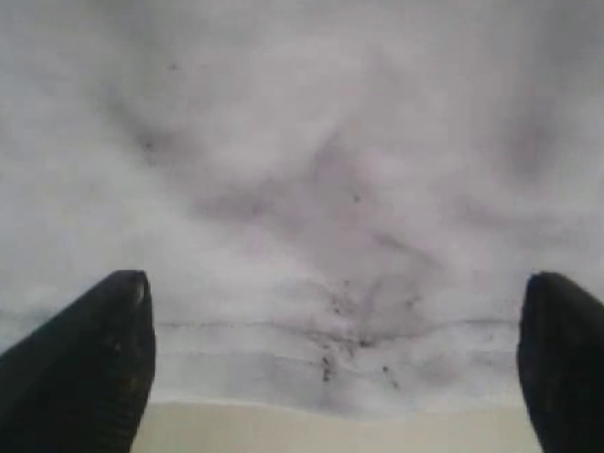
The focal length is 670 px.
Q: Report the horizontal and vertical correction that brings the gripper in line with the hem near 340,358.
A) right: 0 centimeters; down: 3 centimeters
B) right: 0 centimeters; up: 3 centimeters
A: A
Q: distance camera the hem near 340,358
A) 9 centimeters
B) 5 centimeters
C) 16 centimeters
A: C
